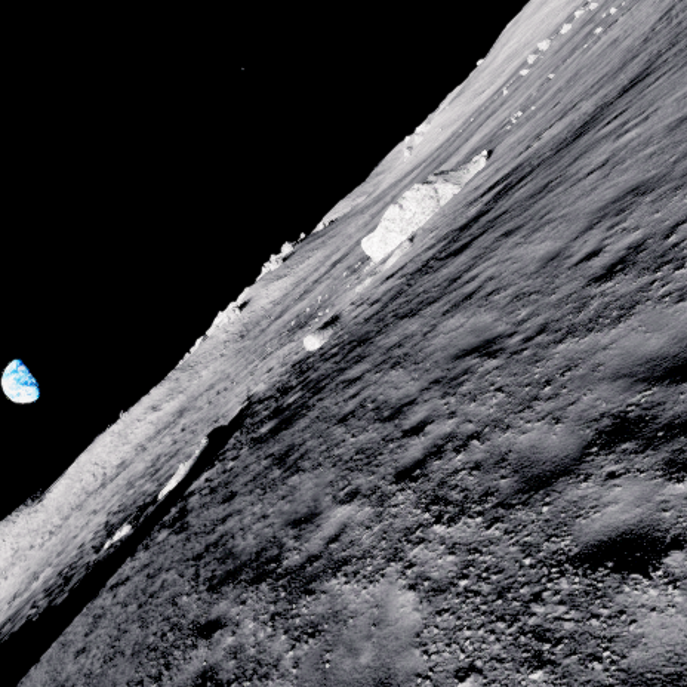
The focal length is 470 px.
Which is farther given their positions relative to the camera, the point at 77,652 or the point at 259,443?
the point at 259,443

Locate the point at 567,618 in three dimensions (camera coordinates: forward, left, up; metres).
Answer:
(3.60, -1.50, -1.84)

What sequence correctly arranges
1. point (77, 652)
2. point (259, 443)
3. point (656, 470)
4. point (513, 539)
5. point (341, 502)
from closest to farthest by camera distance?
point (656, 470) → point (513, 539) → point (341, 502) → point (77, 652) → point (259, 443)

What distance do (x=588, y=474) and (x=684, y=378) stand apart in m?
1.22

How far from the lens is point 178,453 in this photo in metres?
33.3

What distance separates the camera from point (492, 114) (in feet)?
171

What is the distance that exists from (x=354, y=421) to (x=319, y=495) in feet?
6.97

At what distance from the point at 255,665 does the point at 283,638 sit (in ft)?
1.37

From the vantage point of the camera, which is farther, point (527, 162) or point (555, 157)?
point (527, 162)

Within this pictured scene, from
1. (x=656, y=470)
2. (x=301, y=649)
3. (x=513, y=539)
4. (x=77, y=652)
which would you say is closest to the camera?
(x=656, y=470)

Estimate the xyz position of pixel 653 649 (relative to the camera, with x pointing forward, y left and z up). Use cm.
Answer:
(309, -175, -172)

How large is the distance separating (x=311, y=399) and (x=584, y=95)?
725 inches

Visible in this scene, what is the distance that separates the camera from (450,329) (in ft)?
34.1

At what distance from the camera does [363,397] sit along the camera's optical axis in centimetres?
1101

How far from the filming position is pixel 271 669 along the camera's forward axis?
17.8ft

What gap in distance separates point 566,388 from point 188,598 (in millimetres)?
7230

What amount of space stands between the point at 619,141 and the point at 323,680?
514 inches

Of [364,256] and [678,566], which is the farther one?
[364,256]

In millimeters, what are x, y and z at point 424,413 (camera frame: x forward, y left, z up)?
(7939, -1255, -1085)

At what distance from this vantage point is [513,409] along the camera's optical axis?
20.2ft

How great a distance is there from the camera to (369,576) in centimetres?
556

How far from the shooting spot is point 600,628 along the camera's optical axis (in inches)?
134

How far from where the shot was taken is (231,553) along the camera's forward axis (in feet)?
29.6
